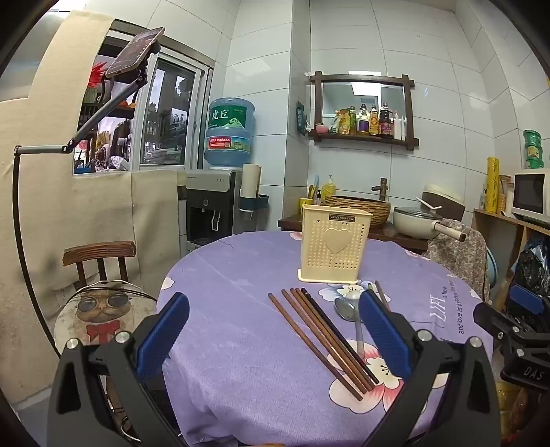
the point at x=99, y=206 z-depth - 67 cm
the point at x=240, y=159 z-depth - 110 cm
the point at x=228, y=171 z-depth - 97 cm
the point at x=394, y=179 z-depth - 123 cm
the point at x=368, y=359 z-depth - 22 cm
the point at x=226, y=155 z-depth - 104 cm
